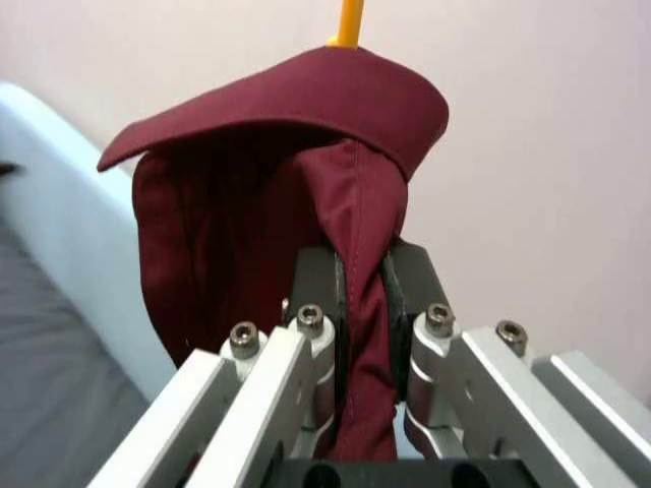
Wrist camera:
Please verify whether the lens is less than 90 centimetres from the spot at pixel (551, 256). yes
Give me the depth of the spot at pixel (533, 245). around 55.3 centimetres
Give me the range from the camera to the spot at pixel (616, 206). around 49.5 centimetres
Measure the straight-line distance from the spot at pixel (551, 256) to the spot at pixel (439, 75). around 29.9 centimetres
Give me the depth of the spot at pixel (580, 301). around 53.1 centimetres
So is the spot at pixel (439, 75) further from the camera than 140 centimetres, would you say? no
